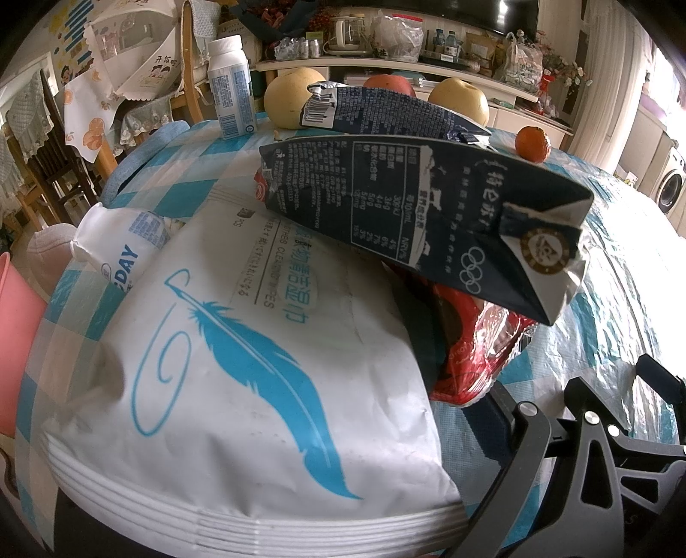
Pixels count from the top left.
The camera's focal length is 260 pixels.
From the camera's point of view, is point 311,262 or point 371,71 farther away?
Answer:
point 371,71
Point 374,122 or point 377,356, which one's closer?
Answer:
point 377,356
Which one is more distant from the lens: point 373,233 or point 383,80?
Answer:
point 383,80
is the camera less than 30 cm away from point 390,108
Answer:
yes
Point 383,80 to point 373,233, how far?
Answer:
26.7 cm
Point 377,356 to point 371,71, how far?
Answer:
137.5 cm
